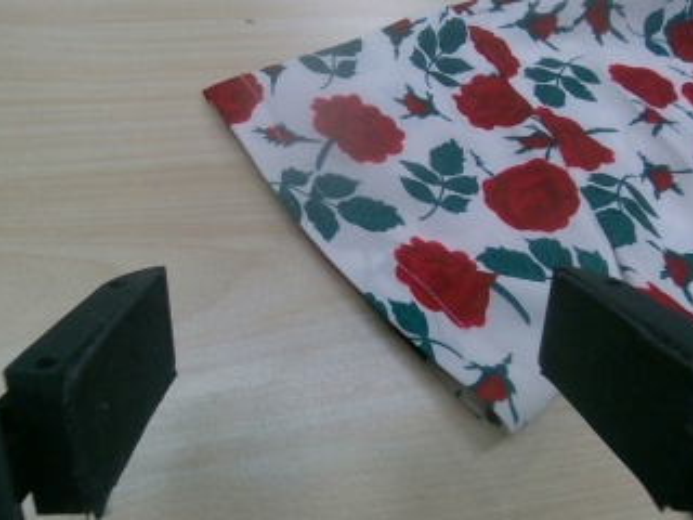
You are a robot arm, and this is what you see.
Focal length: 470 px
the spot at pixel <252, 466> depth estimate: 12cm.
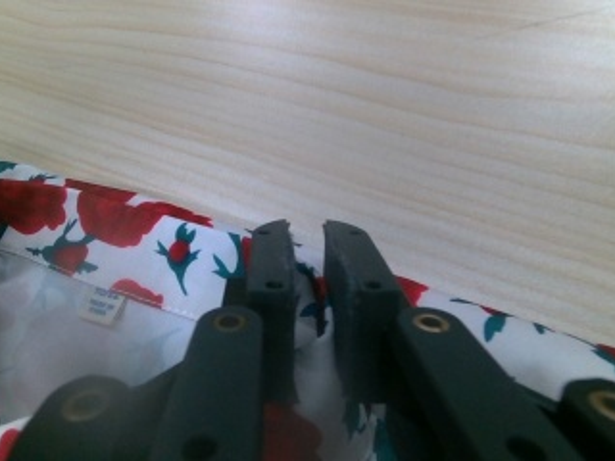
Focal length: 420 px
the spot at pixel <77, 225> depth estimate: 13cm.
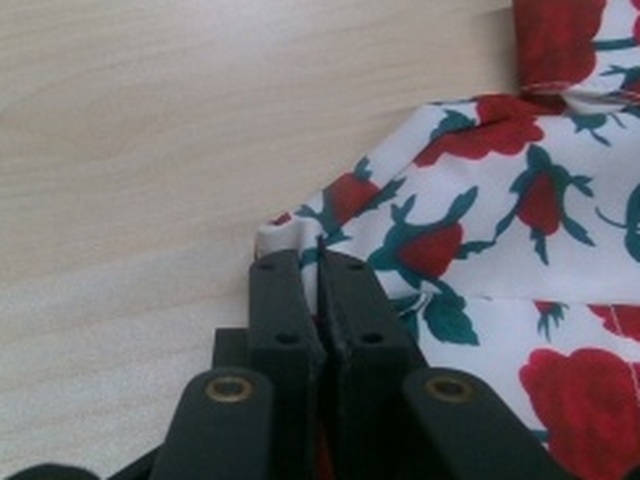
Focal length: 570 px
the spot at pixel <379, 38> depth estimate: 17cm.
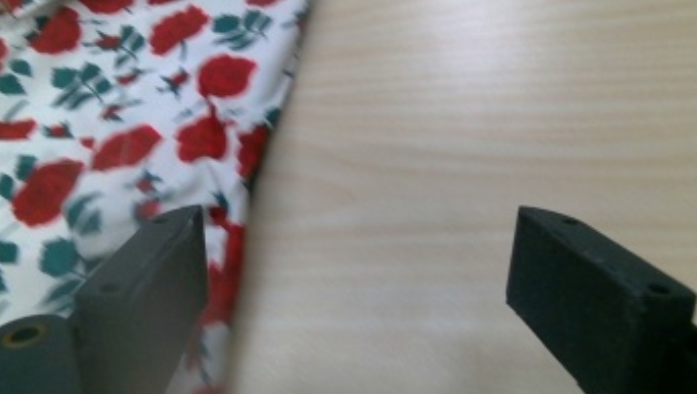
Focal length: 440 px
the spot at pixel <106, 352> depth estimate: 6cm.
